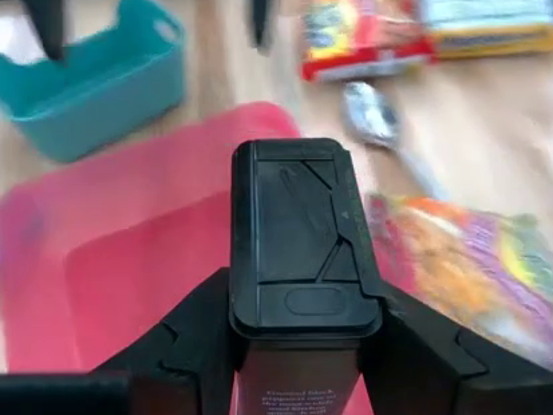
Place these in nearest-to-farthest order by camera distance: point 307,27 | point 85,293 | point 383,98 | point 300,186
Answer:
point 300,186, point 85,293, point 383,98, point 307,27

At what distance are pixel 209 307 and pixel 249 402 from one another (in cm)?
3.6

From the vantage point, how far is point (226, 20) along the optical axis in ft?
1.50

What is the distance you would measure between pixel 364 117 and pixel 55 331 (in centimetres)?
27.0

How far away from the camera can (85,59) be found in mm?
390

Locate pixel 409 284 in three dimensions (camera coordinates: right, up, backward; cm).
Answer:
(6.2, -3.7, -20.9)

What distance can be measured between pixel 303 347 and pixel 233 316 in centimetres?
1.5

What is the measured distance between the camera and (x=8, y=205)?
9.83 inches

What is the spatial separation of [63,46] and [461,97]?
13.26 inches

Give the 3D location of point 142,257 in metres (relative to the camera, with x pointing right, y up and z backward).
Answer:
(-0.094, -0.035, -0.300)

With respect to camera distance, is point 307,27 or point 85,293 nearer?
point 85,293

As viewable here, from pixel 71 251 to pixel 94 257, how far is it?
16 mm

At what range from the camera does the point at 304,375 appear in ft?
0.31

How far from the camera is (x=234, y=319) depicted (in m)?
0.08

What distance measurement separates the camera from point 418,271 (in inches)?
8.39

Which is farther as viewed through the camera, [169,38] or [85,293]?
[169,38]

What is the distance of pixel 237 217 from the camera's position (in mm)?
98

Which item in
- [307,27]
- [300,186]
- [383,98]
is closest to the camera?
[300,186]

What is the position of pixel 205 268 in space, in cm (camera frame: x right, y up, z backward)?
(-4.9, -4.2, -29.5)

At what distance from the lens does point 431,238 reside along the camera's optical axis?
24.0cm

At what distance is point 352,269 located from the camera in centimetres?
9.0

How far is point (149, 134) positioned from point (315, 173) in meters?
0.29

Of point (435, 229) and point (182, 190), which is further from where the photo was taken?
point (182, 190)
